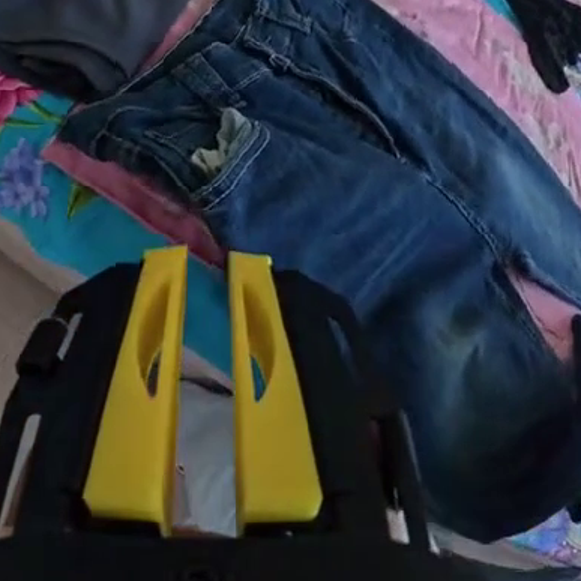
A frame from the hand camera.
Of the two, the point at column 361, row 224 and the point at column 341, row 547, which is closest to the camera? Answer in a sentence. It looks like the point at column 341, row 547 is nearer.
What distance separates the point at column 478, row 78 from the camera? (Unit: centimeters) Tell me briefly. Maybe 54.3 cm.
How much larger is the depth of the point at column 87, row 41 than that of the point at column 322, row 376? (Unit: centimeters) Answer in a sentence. I'd say 16.4 cm.
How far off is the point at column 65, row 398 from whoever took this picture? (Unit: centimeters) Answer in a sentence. It's roughly 7.2 cm from the lens.
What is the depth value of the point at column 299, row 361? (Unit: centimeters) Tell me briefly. Around 8.9 cm.
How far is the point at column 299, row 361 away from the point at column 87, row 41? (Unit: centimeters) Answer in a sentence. That's roughly 29.4 cm.
